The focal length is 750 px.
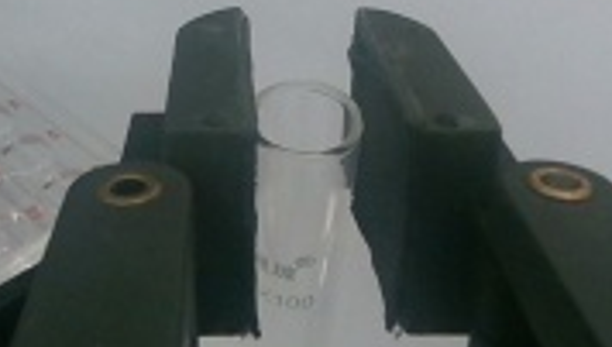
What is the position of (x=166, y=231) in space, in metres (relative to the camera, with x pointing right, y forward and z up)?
(-0.013, 0.068, -0.005)

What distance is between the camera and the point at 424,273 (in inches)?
3.45

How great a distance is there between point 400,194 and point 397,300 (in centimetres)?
1.3

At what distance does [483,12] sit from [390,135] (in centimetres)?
34.9

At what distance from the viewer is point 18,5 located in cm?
42.0

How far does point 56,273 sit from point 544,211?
1.78 inches

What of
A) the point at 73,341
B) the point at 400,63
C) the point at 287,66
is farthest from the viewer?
the point at 287,66

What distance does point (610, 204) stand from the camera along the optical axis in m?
0.076

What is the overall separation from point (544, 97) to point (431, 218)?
0.303 meters

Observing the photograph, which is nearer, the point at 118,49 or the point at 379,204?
the point at 379,204

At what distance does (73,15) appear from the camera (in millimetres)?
413

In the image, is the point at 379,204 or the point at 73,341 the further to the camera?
the point at 379,204

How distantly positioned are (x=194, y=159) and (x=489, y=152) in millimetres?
31

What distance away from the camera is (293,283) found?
0.358ft

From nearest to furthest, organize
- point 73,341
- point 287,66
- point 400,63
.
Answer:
point 73,341 → point 400,63 → point 287,66

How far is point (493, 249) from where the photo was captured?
0.079m

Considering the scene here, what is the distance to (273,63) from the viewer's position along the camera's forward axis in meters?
0.384

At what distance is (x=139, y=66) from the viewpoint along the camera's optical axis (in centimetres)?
38.1

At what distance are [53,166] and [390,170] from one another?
0.174 meters

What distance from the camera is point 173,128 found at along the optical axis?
79 millimetres

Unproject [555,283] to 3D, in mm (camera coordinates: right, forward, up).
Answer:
(20, 65, -9)

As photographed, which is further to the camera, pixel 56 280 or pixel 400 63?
pixel 400 63

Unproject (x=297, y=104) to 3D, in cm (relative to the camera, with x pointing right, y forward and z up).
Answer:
(-0.1, 10.4, 1.0)
